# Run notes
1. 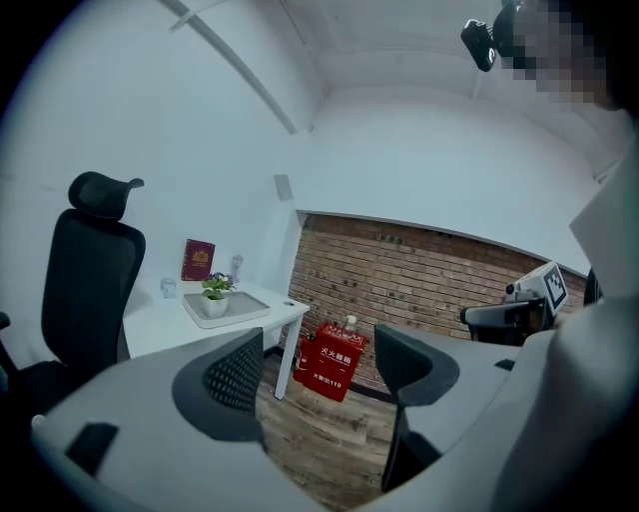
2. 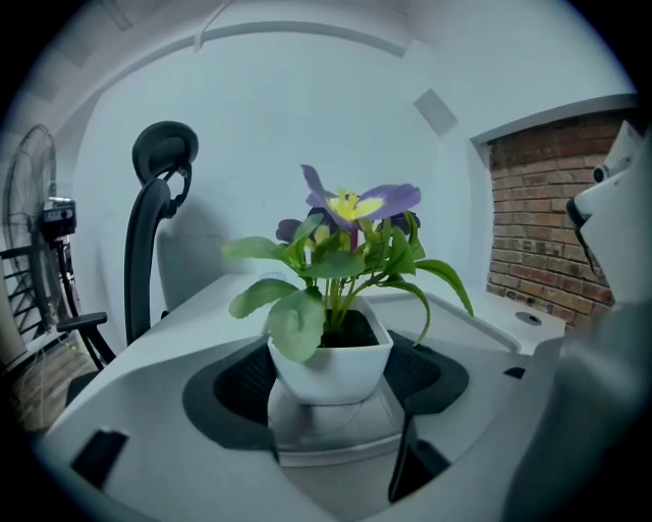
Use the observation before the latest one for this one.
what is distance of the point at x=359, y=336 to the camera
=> approximately 1029 mm
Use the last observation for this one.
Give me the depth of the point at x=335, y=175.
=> approximately 517 mm
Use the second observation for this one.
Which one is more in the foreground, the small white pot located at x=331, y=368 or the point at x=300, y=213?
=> the small white pot located at x=331, y=368
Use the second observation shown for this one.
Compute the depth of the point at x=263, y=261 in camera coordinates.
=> approximately 518 mm
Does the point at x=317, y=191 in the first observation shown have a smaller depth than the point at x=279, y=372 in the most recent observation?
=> no
